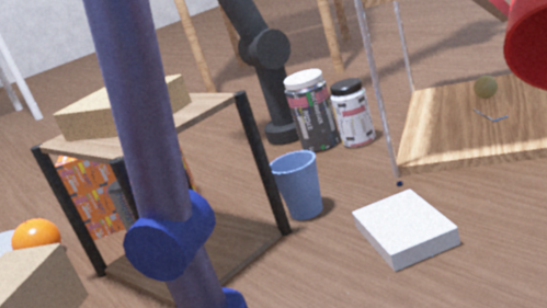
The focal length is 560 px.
- Which is farther from the spot the photo was taken from, the jar near (352, 112) or the cup near (298, 183)?
= jar
- Say whether the surface at (20, 275) sits closer to the lens than the surface at (32, 116) does. Write 1 for yes and 0 for no.
= 1
- Let me know the depth of the surface at (140, 106). Answer in cm. Number only.
= 52.5
